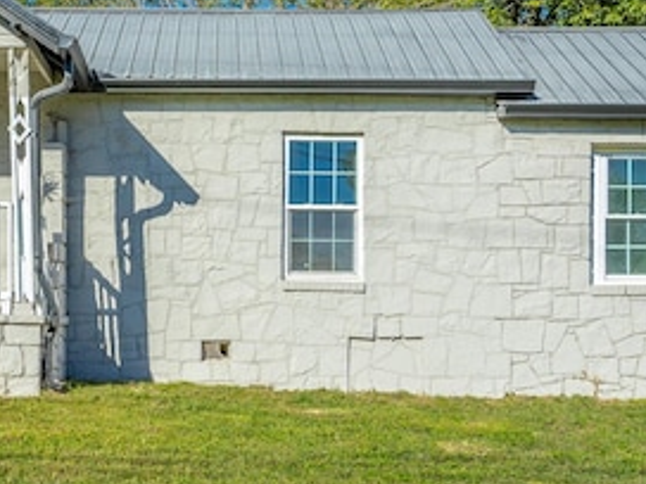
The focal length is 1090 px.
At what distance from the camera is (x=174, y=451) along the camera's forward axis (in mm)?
6614

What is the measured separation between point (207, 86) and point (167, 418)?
3331mm

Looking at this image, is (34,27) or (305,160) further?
(305,160)

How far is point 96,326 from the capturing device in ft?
31.9

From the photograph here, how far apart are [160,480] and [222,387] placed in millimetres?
3707

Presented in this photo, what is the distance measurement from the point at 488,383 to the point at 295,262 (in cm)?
204

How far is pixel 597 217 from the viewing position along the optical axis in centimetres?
1032

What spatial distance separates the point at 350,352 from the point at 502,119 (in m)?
2.52

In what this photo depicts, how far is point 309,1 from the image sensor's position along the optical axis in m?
21.3

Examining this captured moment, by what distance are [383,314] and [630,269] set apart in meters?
2.34

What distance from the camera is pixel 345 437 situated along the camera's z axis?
24.1ft

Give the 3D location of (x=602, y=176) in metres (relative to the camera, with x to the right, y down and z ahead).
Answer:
(2.55, -0.61, 10.37)

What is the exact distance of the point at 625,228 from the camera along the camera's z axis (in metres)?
10.4

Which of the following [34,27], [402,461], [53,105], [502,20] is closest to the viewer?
[402,461]

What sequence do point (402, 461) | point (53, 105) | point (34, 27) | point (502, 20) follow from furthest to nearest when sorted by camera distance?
1. point (502, 20)
2. point (53, 105)
3. point (34, 27)
4. point (402, 461)

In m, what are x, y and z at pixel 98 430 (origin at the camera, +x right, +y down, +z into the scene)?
(-1.50, 1.26, 7.17)

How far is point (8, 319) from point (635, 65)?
658 cm

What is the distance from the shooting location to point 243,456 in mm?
6572

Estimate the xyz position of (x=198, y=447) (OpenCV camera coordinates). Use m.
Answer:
(-0.78, 1.28, 6.77)

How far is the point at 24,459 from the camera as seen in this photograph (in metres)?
6.24

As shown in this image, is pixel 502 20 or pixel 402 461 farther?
pixel 502 20

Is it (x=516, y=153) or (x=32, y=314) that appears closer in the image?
(x=32, y=314)

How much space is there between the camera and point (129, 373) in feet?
32.0
